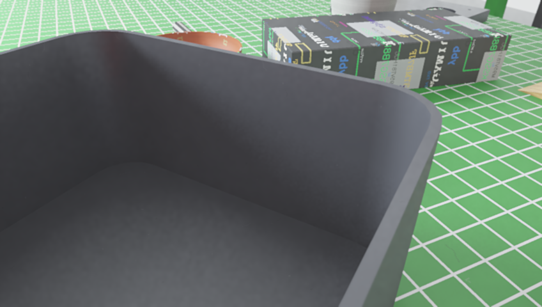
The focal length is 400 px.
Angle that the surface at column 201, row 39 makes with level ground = 75°
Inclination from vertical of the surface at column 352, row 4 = 9°
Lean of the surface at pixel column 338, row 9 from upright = 9°
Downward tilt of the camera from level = 33°
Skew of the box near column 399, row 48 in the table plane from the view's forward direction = 76°
